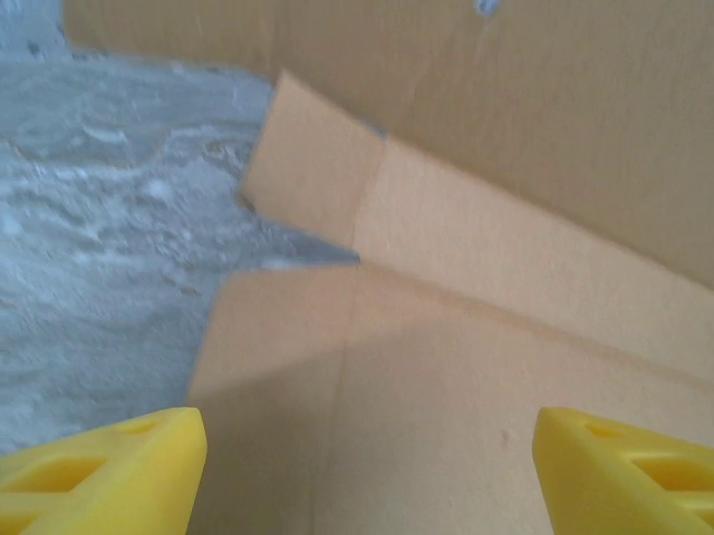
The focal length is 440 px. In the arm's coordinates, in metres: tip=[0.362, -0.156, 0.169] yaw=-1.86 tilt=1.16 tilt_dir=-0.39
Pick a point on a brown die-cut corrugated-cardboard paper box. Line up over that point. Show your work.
Brown die-cut corrugated-cardboard paper box: pixel (370, 392)
Where the gripper would land: below the picture
Error right in the picture ≈ 0.012 m
Error up in the picture ≈ 0.032 m
Picture right, in the arm's axes = (cos(yaw), sin(yaw)) = (cos(-1.86), sin(-1.86)) = (-0.285, -0.958)
Picture up, in the arm's axes = (-sin(yaw), cos(yaw)) = (0.958, -0.285)
Move = error right · picture right + error up · picture up = 0.012 · (-0.285, -0.958) + 0.032 · (0.958, -0.285) = (0.027, -0.021) m
New position = tip + move = (0.362, -0.156) + (0.027, -0.021) = (0.389, -0.177) m
Distance to move = √(0.027² + (-0.021)²) = 0.034 m
Lined up before the move (within 0.02 m)? 0.034 ≥ 0.02, so no
